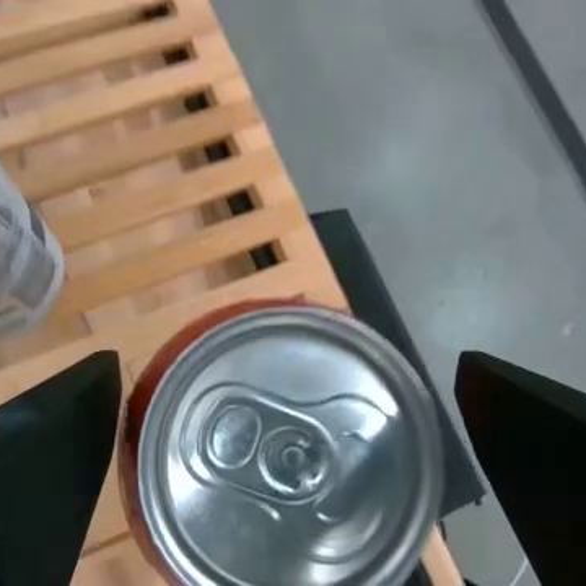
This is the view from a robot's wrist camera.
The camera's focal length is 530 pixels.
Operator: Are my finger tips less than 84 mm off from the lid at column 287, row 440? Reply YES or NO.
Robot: YES
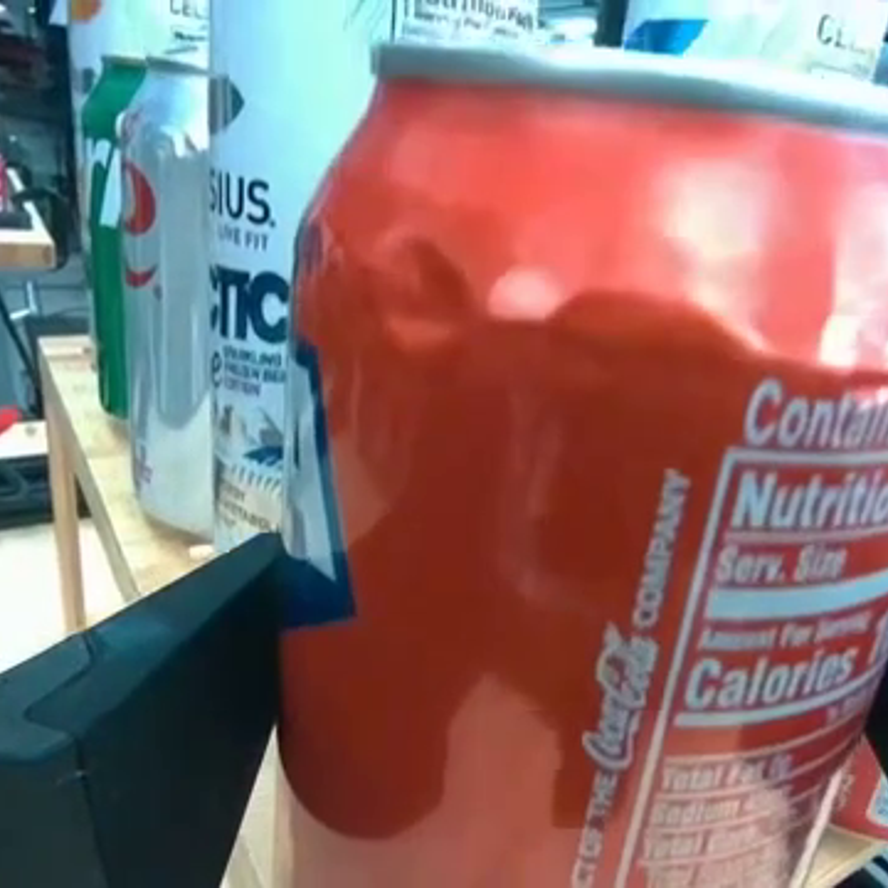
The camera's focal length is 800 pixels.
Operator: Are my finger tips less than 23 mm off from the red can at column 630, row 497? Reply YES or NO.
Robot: NO
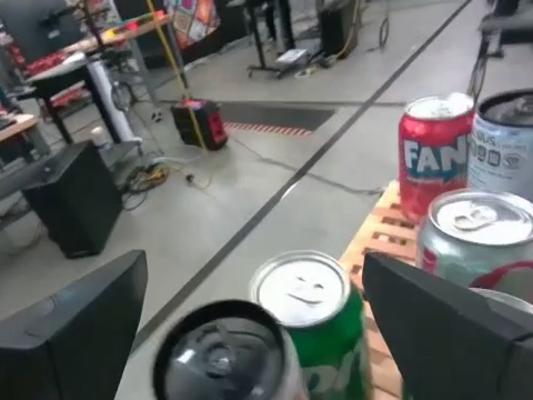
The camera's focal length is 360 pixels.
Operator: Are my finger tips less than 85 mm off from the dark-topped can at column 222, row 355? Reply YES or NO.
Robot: YES
